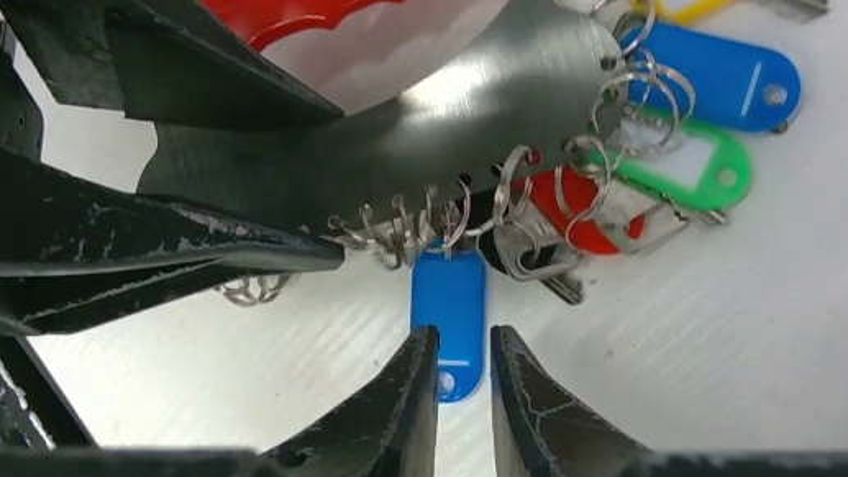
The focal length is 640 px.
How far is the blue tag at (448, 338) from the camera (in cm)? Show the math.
Actual span ≈ 4.2 cm
Opposite edges: (448, 259), (448, 402)
Apparent span = 402 - 259 = 143 px
Distance from the camera = focal length · actual span / apparent span = 640 · 4.2 / 143 = 18.8 cm
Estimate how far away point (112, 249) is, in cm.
12.0
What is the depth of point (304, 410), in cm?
20.7
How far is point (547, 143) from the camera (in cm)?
17.7
